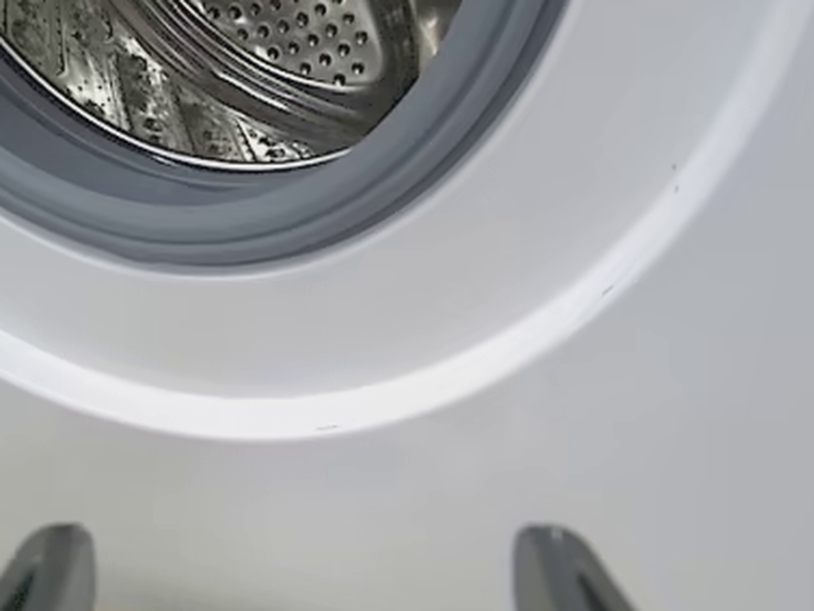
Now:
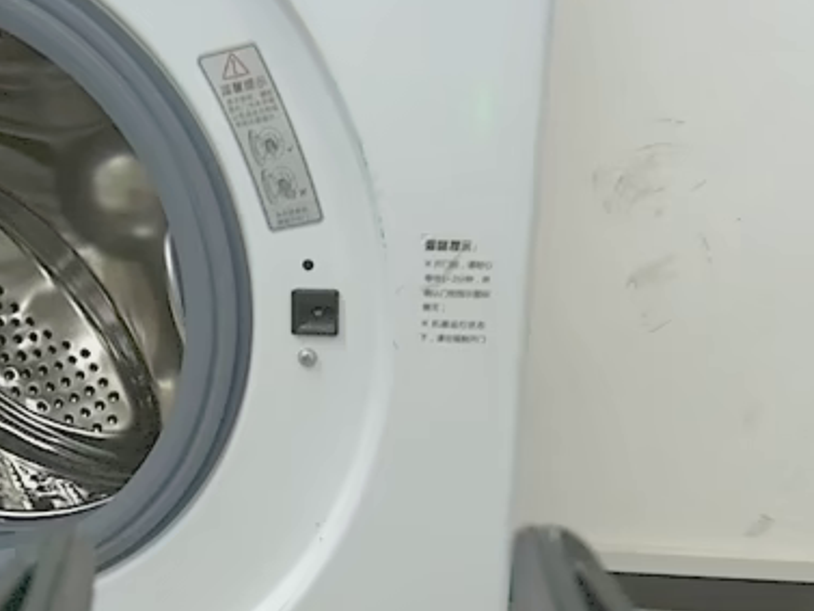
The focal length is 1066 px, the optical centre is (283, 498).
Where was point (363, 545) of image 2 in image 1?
[747, 195]
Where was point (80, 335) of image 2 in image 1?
out of view
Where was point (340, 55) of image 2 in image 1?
out of view
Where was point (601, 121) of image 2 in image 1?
out of view
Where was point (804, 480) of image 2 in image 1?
out of view
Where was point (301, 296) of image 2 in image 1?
out of view
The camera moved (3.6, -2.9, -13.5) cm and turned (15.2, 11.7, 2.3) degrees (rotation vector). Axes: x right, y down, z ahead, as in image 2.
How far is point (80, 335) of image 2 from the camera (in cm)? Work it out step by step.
In image 1: out of view, so can't triangulate
Estimated depth ≈ 91.4 cm
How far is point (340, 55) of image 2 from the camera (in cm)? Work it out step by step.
In image 1: out of view, so can't triangulate
Estimated depth ≈ 42.8 cm
